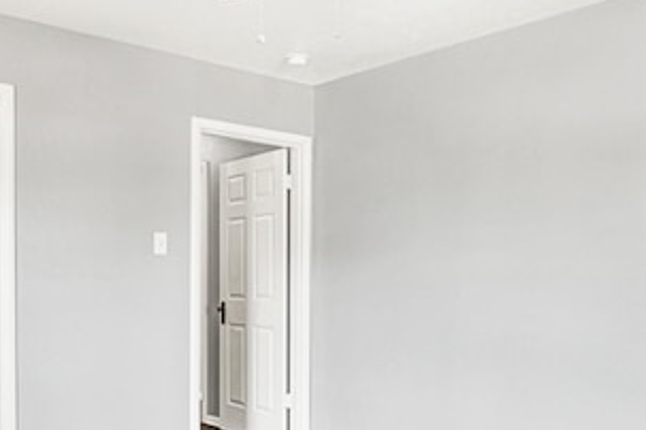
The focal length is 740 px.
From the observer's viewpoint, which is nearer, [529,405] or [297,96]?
[529,405]

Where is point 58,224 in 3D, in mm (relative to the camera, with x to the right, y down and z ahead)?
(-1364, 51, 3706)

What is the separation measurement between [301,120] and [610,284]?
2.28 m

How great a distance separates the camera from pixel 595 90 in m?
3.67

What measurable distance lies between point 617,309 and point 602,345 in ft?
0.61

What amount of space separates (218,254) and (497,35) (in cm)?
268

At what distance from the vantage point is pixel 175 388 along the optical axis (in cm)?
415

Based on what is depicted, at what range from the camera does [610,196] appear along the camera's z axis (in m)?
3.56

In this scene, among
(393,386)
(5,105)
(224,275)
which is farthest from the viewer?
(224,275)

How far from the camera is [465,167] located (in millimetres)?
4149

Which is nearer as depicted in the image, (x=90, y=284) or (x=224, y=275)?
(x=90, y=284)

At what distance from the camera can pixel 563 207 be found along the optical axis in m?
3.73

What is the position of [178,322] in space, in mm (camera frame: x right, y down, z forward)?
(-849, 630, 4199)

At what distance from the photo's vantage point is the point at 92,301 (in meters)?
3.81

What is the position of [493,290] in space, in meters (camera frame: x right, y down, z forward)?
(0.89, 0.41, 3.96)

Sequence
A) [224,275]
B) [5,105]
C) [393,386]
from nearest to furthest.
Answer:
[5,105]
[393,386]
[224,275]

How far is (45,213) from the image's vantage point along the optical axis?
3.66 meters

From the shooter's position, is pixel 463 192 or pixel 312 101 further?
pixel 312 101

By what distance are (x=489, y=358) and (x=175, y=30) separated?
94.1 inches

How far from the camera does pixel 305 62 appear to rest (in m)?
4.44

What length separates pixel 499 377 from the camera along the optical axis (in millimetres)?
3889

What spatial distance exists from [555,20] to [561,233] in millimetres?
1049

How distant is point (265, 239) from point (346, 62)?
1341mm
